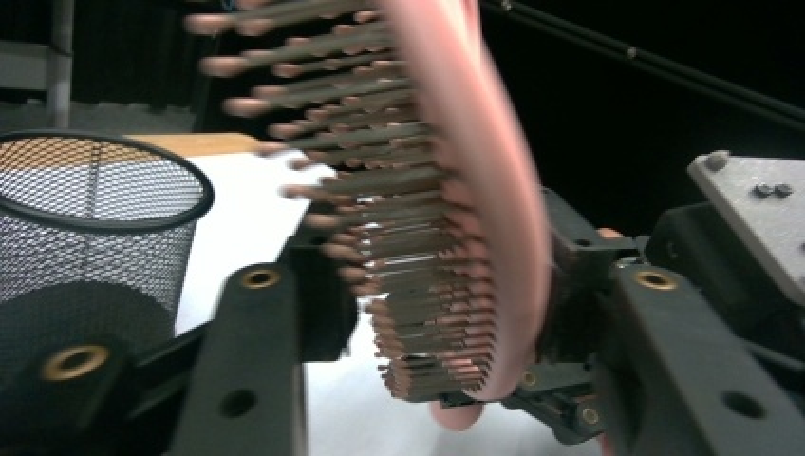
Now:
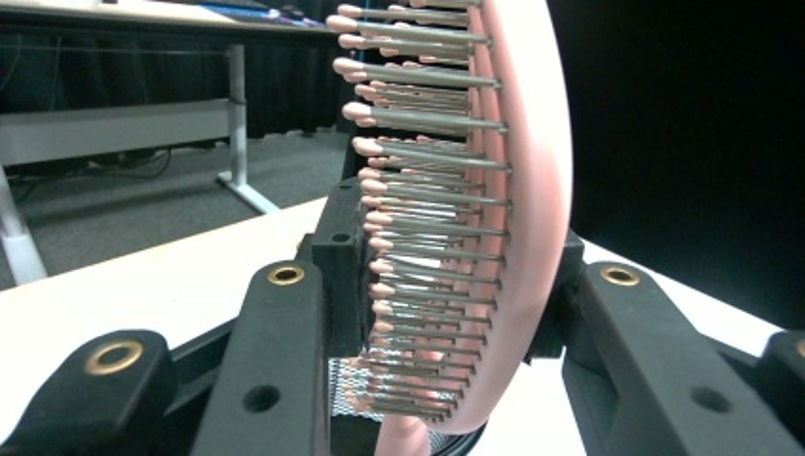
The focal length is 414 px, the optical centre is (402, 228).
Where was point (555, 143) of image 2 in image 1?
moved
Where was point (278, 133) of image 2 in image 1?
[117, 104]
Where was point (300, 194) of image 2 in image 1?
hidden
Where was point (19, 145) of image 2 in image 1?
out of view
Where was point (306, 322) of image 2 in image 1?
on the gripper
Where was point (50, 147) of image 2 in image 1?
out of view
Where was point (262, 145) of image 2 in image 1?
[95, 113]
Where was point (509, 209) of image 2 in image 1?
moved
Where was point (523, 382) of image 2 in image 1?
hidden
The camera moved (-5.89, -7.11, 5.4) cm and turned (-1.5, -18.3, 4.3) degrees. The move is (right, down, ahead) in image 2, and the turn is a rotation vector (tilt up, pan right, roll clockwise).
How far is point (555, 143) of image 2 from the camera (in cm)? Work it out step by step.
Same point in image 1: it moved, so can't triangulate
Estimated depth ≈ 6.8 cm
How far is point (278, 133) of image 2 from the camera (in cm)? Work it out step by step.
Same point in image 1: (117, 104)
Lens distortion: small
Without the rotation = (117, 104) rotated by (1.5, 18.3, -4.3) degrees = (273, 125)
Parallax in y = 125 - 133 = -8 px, too small to triangulate
Estimated depth ≈ 234.0 cm
